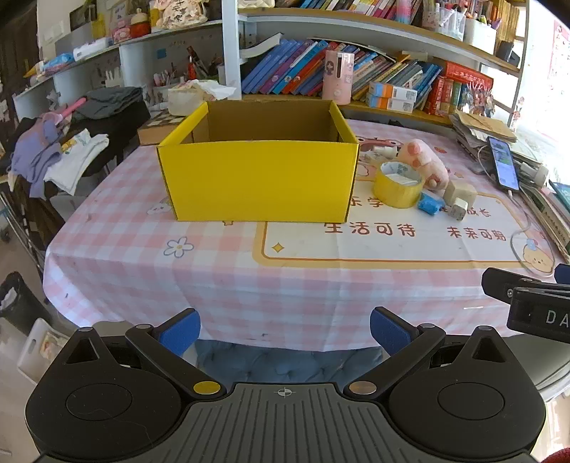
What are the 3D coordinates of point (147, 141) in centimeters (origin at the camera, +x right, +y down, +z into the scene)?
(-34.6, -26.1, 56.0)

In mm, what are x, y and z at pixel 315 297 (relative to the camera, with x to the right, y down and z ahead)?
(33, 60, 306)

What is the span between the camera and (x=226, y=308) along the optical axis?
0.338m

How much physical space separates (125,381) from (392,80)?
36.06 inches

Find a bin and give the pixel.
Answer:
(17, 303)

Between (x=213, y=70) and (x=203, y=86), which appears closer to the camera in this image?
(x=203, y=86)

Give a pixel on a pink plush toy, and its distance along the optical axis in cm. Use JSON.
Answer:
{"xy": [424, 161], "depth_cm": 40.3}

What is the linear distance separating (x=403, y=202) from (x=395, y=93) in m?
0.493

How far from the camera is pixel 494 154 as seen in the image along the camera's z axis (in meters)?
0.484

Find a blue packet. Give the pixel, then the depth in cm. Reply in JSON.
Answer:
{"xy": [430, 203], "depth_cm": 37.7}

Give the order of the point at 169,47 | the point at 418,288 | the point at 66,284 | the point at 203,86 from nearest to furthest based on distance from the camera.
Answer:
the point at 418,288 < the point at 66,284 < the point at 203,86 < the point at 169,47

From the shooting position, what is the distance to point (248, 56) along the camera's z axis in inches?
24.58

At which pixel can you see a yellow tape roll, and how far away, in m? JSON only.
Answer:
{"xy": [398, 185], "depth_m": 0.369}

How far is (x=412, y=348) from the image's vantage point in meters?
0.077

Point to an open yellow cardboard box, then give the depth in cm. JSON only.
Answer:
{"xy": [256, 178], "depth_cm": 31.1}

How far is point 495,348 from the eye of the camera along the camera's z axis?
0.067m

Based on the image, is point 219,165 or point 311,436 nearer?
point 311,436

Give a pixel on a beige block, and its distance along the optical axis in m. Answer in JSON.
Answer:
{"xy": [460, 192], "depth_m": 0.381}

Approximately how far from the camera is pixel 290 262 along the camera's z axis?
31.0 cm

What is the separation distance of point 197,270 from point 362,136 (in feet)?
1.701

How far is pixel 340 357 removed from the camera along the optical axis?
89.8cm

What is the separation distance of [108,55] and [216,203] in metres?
1.144

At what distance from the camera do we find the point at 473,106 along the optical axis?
0.624m
